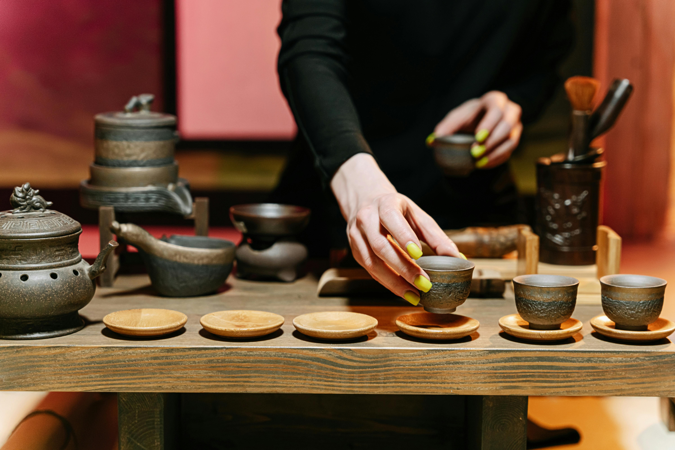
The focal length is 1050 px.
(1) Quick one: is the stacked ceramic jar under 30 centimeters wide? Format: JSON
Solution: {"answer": true}
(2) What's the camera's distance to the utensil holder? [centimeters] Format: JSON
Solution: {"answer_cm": 116.7}
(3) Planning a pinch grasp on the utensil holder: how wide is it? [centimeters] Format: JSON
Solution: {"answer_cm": 6.9}
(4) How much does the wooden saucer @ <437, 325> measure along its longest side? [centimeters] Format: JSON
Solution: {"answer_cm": 7.8}
